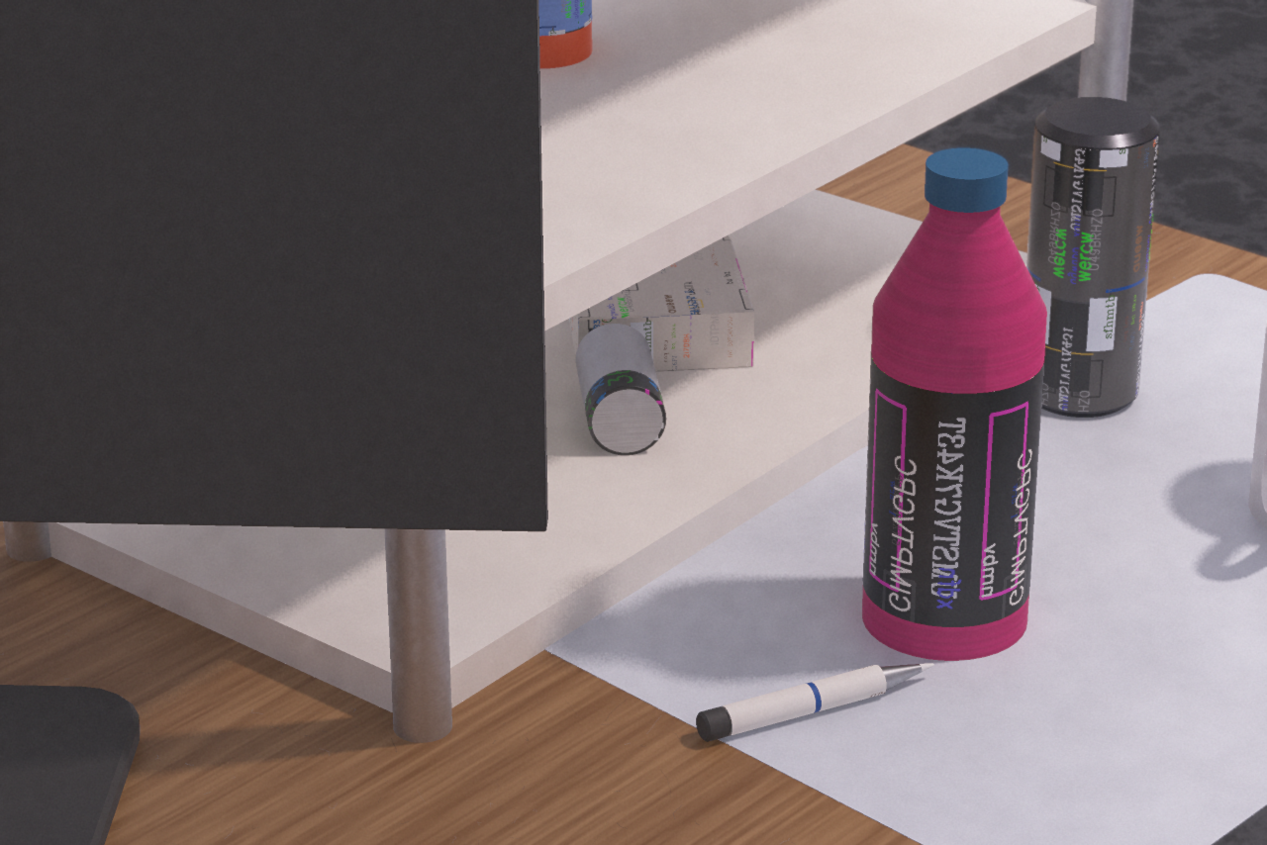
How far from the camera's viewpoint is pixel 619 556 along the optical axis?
124.1 cm

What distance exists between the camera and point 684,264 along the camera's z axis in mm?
1421

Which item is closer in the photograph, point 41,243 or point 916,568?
point 41,243

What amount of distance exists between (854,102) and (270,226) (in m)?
0.389

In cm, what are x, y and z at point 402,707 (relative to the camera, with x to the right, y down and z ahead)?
(-8.5, 10.5, 115.0)

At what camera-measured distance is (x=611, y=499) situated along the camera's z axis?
1.283 m

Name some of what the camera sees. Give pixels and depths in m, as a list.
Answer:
- battery [620, 390]: 1.302 m
- marker [802, 700]: 1.162 m

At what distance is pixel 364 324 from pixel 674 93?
350mm

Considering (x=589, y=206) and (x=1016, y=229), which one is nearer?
(x=589, y=206)

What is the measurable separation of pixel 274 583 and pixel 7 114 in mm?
302

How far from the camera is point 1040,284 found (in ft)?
4.473

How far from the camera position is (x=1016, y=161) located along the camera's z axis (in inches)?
149.96

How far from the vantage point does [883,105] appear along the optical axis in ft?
4.278

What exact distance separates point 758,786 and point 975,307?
0.191 m

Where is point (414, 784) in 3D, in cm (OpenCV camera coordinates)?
(-7.9, 13.1, 113.0)

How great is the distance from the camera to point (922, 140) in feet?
12.694

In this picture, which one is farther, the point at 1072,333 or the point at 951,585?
the point at 1072,333

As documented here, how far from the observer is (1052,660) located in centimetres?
120.4
